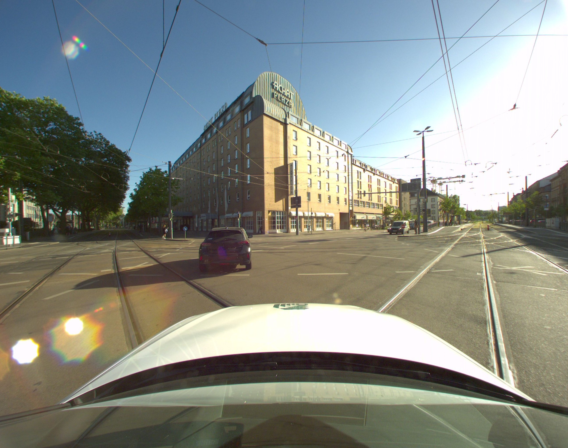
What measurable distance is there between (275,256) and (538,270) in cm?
881

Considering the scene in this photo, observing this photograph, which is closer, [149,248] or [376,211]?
[149,248]

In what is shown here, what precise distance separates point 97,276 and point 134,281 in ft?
6.10

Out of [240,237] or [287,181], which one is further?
[287,181]

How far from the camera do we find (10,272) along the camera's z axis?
26.1 feet

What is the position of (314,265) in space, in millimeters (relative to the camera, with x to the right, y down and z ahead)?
(953, 1526, 7690)

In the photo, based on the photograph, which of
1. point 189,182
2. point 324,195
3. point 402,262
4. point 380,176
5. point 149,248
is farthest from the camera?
point 380,176

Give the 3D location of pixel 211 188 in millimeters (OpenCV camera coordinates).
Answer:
(-18555, -8299, 51319)

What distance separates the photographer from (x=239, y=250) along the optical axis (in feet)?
21.6

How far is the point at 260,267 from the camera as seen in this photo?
293 inches

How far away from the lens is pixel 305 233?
3785 cm

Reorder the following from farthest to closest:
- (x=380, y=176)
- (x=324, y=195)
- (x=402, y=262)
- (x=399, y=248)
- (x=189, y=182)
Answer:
(x=380, y=176)
(x=189, y=182)
(x=324, y=195)
(x=399, y=248)
(x=402, y=262)

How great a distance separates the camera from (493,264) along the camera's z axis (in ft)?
23.7

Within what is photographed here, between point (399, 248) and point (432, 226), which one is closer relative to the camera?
point (399, 248)

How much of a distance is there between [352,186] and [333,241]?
42.6 m

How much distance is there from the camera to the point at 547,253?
9.10 metres

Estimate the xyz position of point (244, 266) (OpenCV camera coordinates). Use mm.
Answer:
(-1450, 1436, 7078)

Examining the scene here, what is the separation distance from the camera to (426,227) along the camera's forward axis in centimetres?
2961

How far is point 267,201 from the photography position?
34.4 meters

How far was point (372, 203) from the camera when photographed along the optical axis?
6502cm

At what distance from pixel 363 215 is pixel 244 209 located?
3620cm

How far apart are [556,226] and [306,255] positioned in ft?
121

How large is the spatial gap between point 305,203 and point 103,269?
35.4 meters
